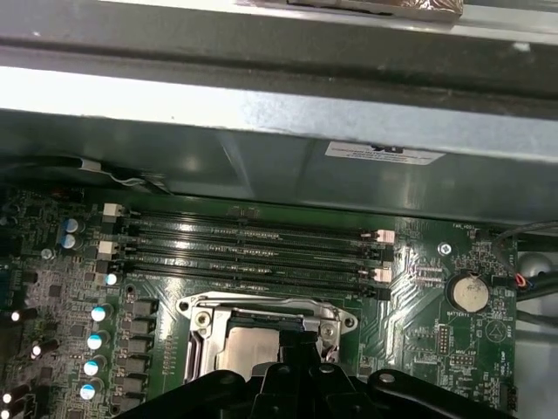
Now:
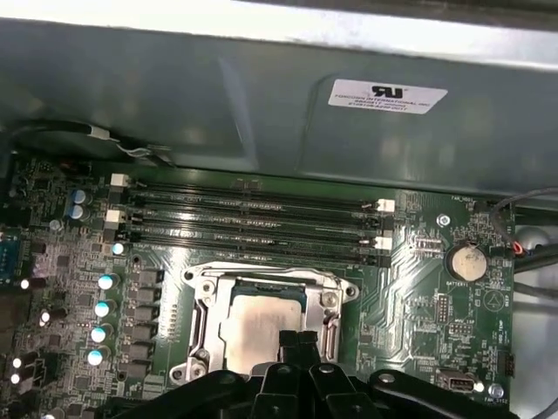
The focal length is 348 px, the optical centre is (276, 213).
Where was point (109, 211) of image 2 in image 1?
[102, 242]
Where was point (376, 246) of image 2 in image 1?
[375, 278]
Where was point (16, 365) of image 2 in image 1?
[6, 400]
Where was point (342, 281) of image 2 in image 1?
[340, 312]
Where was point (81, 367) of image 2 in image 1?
[73, 400]
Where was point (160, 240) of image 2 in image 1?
[155, 270]
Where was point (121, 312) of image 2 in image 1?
[115, 343]
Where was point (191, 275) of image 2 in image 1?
[186, 305]
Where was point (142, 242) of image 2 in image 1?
[136, 271]
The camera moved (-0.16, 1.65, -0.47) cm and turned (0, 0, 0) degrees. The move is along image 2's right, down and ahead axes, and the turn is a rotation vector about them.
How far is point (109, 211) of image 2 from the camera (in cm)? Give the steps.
Same point in image 1: (102, 242)
Lens distortion: small
With the camera's turn undone = (102, 242) rotated by (0, 0, 0) degrees = (102, 242)
Disparity in y = 242 - 211 = 31 px
Pixels from centre = 242 - 213 = 29 px
Depth = (focal length * move down - pixels from centre * move ahead) / disparity = (348 * 1.65 - 29 * (-0.47)) / 31 = (574.2 - (-13.63)) / 31 = 587.83 / 31 = 19.0 cm
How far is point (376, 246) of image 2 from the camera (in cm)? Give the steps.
Same point in image 1: (375, 278)
Lens distortion: small
With the camera's turn undone = (375, 278) rotated by (0, 0, 0) degrees = (375, 278)
Disparity in y = 278 - 246 = 32 px
Pixels from centre = 278 - 213 = 65 px
Depth = (focal length * move down - pixels from centre * move ahead) / disparity = (348 * 1.65 - 65 * (-0.47)) / 32 = (574.2 - (-30.55)) / 32 = 604.75 / 32 = 18.9 cm
